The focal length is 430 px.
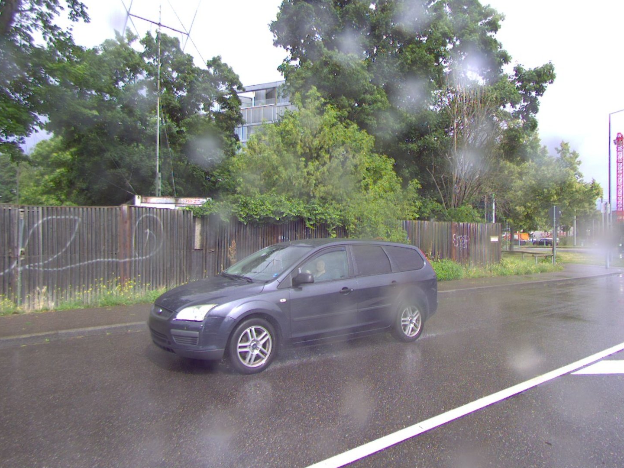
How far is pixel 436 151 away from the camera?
18.9 m

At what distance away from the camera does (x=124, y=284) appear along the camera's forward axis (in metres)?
9.28

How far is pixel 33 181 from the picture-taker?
138 feet

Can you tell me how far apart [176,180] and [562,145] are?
2968 cm

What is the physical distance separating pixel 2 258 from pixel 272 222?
20.1 ft

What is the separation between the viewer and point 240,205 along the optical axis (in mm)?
10949

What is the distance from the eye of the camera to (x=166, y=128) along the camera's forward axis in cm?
2633

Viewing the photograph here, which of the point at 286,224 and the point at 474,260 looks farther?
the point at 474,260

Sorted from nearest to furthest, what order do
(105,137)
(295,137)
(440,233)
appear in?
1. (295,137)
2. (440,233)
3. (105,137)

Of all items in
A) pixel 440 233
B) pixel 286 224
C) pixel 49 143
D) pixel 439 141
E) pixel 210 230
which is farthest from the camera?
pixel 49 143

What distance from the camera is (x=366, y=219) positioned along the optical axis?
43.1 ft

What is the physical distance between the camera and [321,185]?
1459 centimetres

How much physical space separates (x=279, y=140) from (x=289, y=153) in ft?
4.80

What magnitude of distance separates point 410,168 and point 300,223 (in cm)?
849

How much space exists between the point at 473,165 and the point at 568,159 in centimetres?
1930

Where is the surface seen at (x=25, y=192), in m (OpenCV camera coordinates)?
(-26.81, -3.79, 39.34)

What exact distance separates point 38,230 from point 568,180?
3549 cm

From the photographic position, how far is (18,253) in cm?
823

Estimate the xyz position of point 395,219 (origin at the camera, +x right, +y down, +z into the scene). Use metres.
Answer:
(2.69, -0.45, 13.86)

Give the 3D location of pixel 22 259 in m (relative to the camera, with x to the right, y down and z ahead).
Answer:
(-5.66, 0.48, 8.22)

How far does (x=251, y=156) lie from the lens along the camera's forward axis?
18696 millimetres

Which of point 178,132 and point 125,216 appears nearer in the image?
point 125,216
